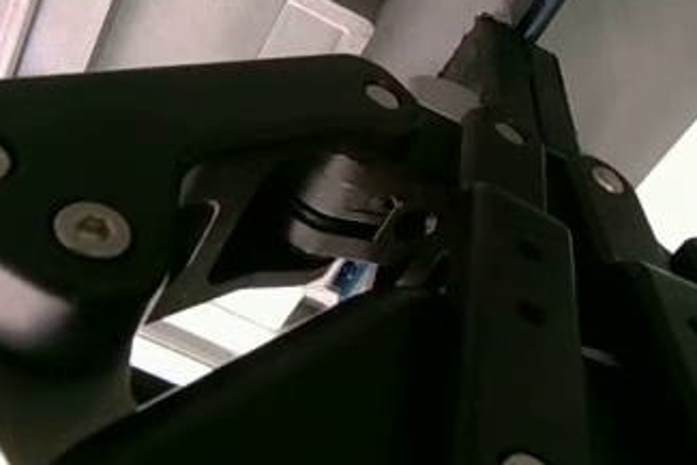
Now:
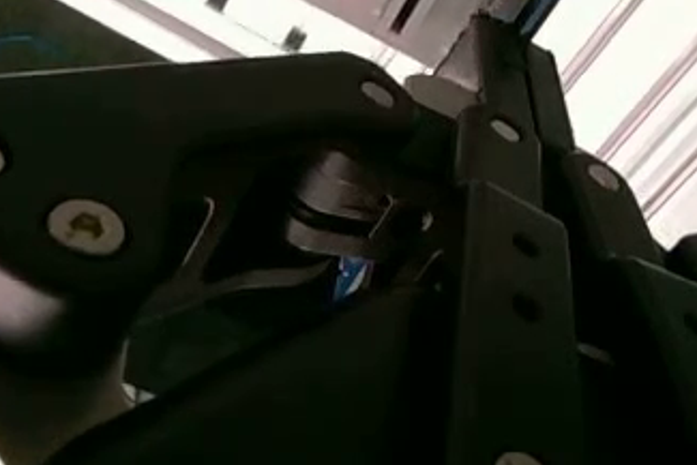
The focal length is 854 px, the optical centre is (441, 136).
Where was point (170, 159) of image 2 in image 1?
on the gripper
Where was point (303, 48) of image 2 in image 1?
hidden
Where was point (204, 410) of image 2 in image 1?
on the gripper
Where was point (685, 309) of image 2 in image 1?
on the gripper
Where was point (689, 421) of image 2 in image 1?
on the gripper
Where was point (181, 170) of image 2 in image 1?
on the gripper
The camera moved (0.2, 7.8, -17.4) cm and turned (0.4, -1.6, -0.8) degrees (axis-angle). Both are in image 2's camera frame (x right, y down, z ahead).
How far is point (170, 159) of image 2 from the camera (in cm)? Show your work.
Match in image 1: it moves with the camera, so can't triangulate
Estimated depth ≈ 8.7 cm
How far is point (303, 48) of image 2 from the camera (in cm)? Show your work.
Match in image 1: hidden, so can't triangulate
Estimated depth ≈ 40.3 cm
